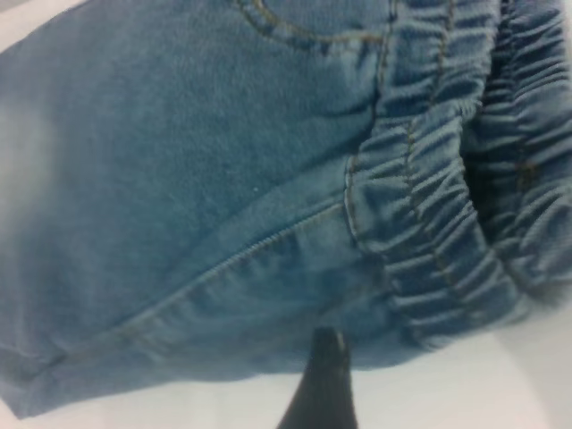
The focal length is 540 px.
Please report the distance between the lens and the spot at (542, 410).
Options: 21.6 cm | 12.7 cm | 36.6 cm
21.6 cm
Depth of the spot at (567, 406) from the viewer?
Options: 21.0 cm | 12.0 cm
21.0 cm
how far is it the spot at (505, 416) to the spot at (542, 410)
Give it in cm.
1.5 cm
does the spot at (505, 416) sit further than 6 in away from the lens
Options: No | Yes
Yes
